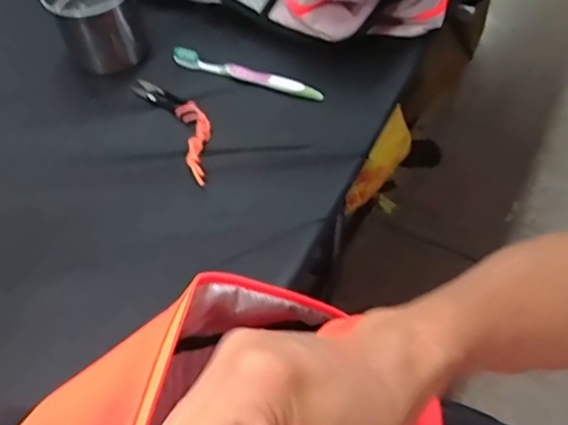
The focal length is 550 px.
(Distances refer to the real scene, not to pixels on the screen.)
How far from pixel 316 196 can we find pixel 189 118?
0.588 feet

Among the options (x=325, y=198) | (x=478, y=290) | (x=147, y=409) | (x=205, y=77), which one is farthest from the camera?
(x=205, y=77)

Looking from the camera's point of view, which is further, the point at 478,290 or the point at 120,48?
the point at 120,48

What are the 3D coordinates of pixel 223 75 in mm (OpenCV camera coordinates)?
(-72, -162, 645)

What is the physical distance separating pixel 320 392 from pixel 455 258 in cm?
127.4

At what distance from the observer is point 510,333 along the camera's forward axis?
0.279 metres

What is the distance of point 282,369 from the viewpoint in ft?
0.632

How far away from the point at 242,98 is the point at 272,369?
1.670 ft

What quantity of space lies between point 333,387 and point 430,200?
1174 millimetres

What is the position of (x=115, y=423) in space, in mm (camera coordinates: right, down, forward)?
(-73, 92, 237)

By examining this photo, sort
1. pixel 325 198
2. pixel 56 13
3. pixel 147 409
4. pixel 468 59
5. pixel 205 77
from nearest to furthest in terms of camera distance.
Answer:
1. pixel 147 409
2. pixel 325 198
3. pixel 56 13
4. pixel 205 77
5. pixel 468 59

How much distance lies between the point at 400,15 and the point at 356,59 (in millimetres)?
74

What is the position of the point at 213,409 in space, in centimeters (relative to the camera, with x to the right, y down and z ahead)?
(-2.4, 6.7, 18.7)

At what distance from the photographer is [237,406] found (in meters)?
0.185

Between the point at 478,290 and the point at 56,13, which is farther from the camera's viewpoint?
the point at 56,13

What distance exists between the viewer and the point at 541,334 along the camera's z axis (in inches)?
11.85

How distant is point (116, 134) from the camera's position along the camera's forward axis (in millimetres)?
620

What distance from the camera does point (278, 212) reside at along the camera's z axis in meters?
0.531

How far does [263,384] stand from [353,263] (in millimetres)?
1186

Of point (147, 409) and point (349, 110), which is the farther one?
point (349, 110)

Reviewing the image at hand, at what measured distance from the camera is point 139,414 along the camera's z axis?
9.69 inches

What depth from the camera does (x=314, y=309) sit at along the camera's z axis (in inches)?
16.46

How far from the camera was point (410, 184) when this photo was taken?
4.213 ft
